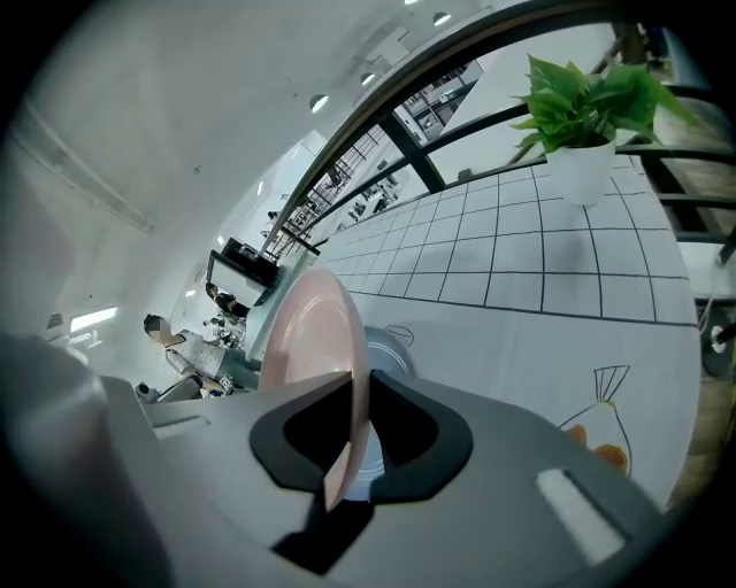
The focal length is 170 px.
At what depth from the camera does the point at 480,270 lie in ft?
0.725

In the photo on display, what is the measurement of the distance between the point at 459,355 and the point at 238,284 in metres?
1.287

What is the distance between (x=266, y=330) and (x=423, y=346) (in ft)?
3.347

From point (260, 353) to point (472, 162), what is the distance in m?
2.656

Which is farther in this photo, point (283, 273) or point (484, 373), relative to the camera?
point (283, 273)

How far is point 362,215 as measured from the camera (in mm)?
4969

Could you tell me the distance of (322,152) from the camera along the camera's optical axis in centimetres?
58.4

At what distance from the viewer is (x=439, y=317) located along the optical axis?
234mm

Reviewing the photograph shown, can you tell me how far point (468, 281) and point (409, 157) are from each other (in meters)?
0.508

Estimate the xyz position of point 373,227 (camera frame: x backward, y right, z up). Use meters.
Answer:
(-0.534, 0.012, 0.184)

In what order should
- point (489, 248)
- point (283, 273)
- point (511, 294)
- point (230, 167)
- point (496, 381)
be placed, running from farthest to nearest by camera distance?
point (230, 167)
point (283, 273)
point (489, 248)
point (511, 294)
point (496, 381)

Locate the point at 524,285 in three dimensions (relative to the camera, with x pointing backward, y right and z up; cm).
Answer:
(-16.6, 18.7, 0.0)

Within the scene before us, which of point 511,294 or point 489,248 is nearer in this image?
point 511,294

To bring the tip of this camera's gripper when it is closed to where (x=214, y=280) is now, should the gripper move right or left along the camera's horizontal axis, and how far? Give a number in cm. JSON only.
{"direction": "left", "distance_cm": 112.5}

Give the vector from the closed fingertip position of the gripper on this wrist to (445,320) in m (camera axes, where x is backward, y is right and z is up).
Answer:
(-0.118, 0.112, 0.004)

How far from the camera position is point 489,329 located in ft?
0.582

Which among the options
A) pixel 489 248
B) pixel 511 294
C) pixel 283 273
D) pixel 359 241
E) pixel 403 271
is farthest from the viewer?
pixel 283 273

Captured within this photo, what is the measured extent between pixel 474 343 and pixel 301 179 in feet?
3.223

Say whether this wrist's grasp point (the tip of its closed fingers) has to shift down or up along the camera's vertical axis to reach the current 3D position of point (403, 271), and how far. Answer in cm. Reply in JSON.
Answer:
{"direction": "up", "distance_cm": 8.1}

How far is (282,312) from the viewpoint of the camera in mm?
219

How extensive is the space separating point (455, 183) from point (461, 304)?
0.530 meters

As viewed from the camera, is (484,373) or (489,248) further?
(489,248)

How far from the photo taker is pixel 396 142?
0.468 meters

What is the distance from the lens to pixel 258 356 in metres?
0.919

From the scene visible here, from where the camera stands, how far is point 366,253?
48.2 cm

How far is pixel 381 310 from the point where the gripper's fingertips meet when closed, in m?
0.222

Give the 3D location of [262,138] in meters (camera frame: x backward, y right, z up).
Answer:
(-2.964, -2.538, 3.519)
